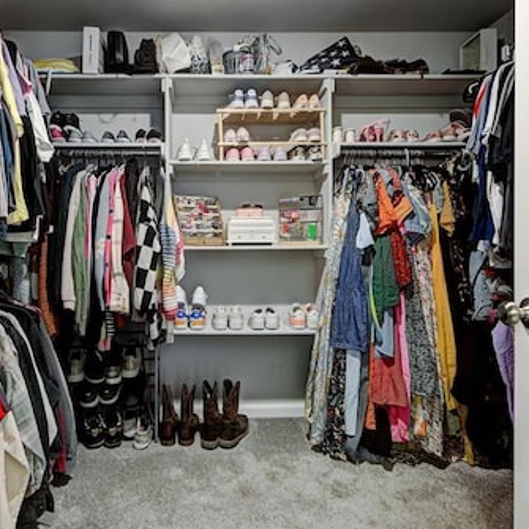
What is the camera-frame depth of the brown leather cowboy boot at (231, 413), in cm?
221.1
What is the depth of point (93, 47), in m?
2.17
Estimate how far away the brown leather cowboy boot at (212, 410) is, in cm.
216.4
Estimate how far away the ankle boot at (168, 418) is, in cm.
216.0
